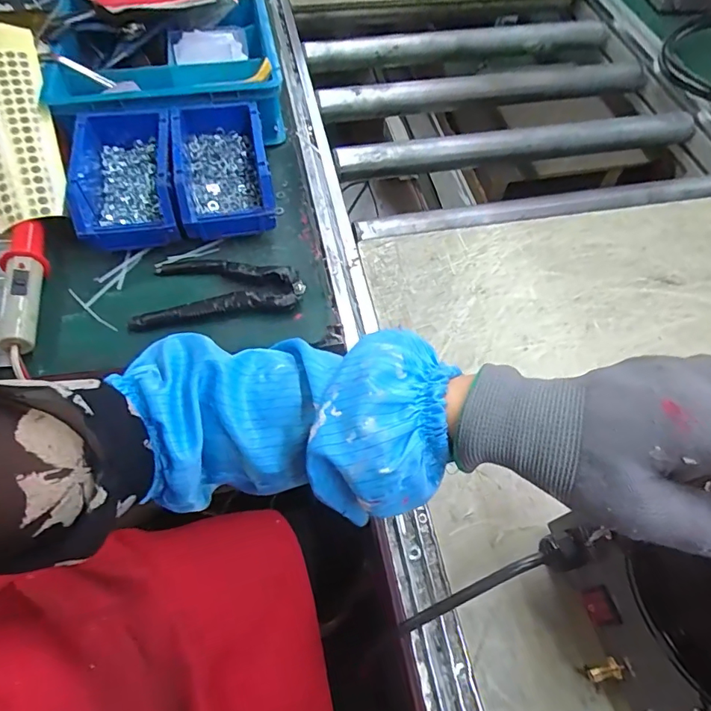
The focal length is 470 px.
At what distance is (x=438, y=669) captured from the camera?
1.218 feet

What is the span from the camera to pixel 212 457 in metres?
0.286

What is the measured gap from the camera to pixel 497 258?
58.2 centimetres

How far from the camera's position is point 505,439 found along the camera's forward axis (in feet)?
0.728

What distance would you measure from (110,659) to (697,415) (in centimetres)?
51.5

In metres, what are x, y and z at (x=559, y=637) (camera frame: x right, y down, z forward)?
(0.163, 0.225, 0.378)

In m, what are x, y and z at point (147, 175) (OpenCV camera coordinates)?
(-0.254, -0.220, 0.579)

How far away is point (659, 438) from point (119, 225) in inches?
21.27

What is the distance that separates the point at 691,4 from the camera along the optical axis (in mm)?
911

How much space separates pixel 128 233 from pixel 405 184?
3.000ft

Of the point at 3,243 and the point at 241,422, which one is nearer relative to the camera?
the point at 241,422

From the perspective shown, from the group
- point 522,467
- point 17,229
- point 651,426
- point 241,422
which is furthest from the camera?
point 17,229

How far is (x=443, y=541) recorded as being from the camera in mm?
407

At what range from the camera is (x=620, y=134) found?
775 mm

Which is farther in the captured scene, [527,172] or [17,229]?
[527,172]

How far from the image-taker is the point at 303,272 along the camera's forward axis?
522mm

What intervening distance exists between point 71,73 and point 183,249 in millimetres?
297

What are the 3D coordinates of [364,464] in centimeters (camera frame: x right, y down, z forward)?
(0.4, 5.1, 22.3)

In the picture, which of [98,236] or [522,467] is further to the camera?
[98,236]

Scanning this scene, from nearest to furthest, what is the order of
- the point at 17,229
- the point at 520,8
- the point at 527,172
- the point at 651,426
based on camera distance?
the point at 651,426 → the point at 17,229 → the point at 520,8 → the point at 527,172

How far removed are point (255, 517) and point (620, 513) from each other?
1.654 feet

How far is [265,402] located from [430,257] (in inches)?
14.56

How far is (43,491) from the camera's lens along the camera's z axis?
230 millimetres
